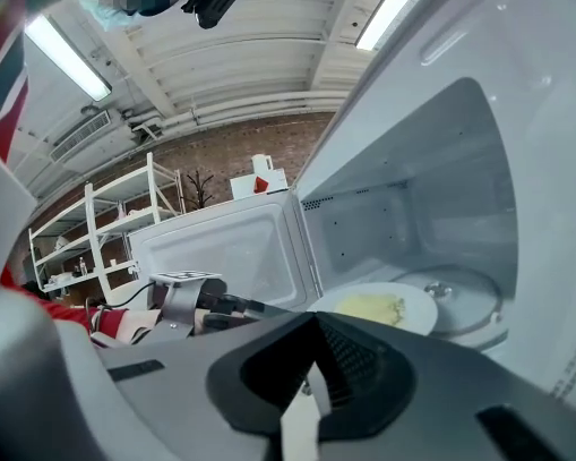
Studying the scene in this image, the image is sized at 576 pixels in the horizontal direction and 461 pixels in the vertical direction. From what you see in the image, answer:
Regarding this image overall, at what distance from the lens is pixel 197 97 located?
1.69m

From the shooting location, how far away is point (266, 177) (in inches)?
57.64

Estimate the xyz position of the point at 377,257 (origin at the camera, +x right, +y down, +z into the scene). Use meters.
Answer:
(0.189, 0.060, 0.331)

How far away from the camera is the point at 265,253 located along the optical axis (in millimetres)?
313

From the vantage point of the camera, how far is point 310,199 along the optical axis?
298 millimetres

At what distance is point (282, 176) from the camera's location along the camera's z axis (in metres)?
1.48

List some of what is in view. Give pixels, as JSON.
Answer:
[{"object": "glass turntable", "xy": [462, 295]}, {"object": "plate", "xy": [420, 309]}]

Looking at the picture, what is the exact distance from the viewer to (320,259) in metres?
0.31

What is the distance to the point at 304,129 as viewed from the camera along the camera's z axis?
6.674ft

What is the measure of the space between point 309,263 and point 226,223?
0.17 meters

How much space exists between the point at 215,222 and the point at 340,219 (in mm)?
228

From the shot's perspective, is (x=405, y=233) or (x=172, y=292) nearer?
(x=172, y=292)

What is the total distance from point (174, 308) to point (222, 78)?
2322 millimetres

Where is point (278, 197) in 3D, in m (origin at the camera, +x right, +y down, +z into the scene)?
(-0.017, -0.058, 0.301)

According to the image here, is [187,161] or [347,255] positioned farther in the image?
[187,161]

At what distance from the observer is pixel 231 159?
1.98 m

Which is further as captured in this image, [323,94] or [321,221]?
[323,94]

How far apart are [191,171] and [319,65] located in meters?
1.89
